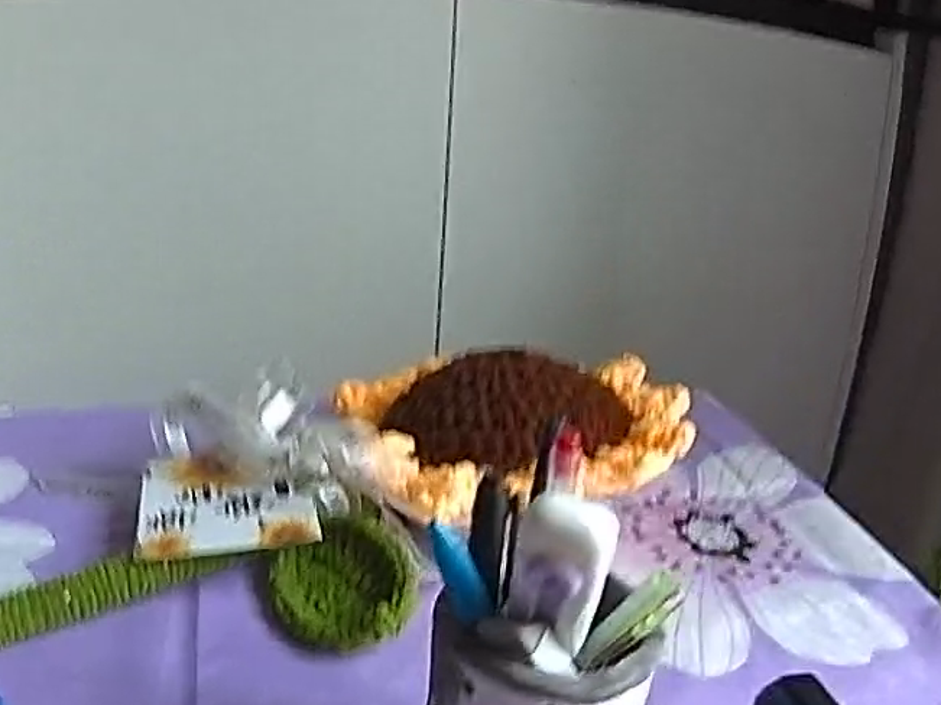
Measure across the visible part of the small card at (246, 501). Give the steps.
Physical size: about 9.0 cm
Edge pixels: (138, 512), (311, 496)
Size in pixels = sqrt((311 - 138)^2 + (512 - 496)^2) = 174 px
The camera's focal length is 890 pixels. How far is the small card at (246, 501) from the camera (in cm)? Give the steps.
Depth = focal length * physical size / size in pixels = 890 * 9.0 / 174 = 46.0 cm
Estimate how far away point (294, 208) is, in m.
0.78
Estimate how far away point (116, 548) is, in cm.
46.1
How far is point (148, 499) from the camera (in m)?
0.46
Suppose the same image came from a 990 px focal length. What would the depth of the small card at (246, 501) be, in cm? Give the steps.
Depth = focal length * physical size / size in pixels = 990 * 9.0 / 174 = 51.2 cm
